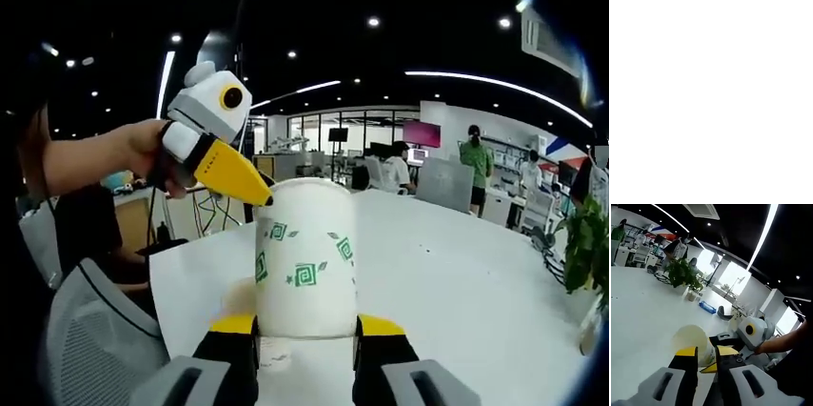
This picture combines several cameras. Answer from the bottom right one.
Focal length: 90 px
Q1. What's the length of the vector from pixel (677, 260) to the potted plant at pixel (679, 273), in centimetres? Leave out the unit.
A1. 16.4

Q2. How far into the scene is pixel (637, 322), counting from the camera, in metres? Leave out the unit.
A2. 0.272

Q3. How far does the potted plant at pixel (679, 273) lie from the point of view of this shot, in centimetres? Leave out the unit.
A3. 64.0

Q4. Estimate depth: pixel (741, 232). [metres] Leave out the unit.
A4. 2.332

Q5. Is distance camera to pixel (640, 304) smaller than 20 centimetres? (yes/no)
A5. no

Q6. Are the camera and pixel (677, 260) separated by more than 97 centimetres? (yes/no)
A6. no

